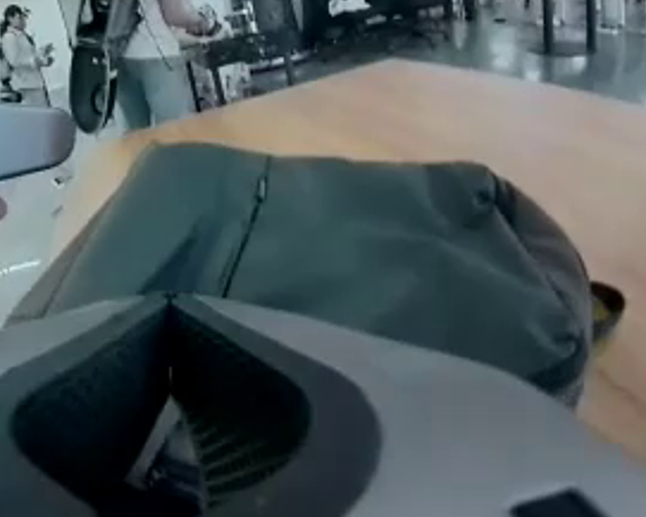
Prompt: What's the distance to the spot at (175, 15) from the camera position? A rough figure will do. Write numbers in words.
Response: One hundred twenty-three centimetres

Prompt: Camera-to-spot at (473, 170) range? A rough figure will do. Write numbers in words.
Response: Thirty-eight centimetres

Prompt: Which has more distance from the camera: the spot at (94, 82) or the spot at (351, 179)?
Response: The spot at (94, 82)

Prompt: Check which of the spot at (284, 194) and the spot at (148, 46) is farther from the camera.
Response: The spot at (148, 46)

